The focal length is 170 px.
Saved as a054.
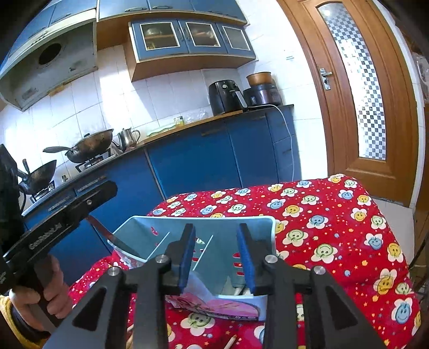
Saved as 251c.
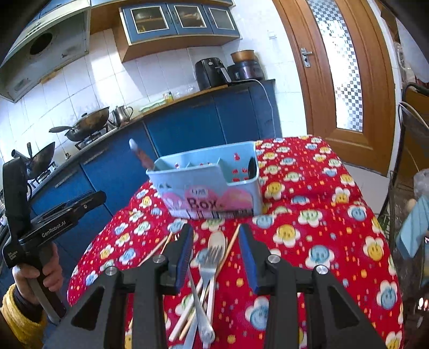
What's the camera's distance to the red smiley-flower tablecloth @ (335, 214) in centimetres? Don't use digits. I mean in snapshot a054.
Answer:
Twenty-three centimetres
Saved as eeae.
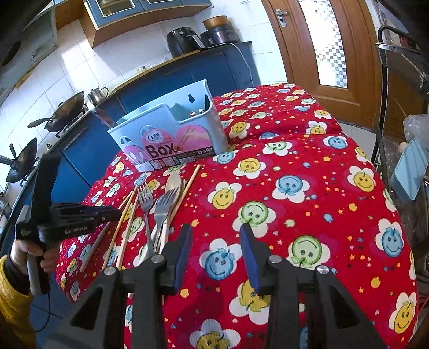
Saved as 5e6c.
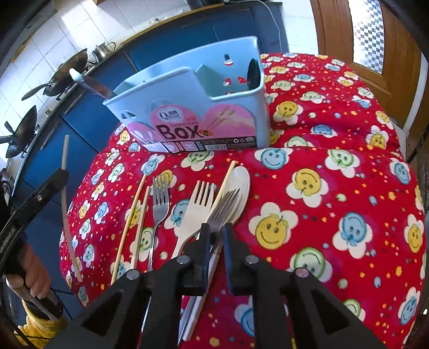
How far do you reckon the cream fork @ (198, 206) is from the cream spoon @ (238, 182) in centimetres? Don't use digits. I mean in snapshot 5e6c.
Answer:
Four centimetres
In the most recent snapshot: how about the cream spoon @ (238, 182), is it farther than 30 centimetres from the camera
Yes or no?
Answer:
No
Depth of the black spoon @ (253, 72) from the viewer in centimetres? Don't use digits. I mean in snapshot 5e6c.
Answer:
Fourteen centimetres
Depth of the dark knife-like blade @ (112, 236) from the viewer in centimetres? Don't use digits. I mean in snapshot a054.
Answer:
Sixteen centimetres
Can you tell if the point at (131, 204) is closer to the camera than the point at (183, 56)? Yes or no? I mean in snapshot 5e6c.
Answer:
No
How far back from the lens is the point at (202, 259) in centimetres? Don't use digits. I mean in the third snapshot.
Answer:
Fourteen centimetres
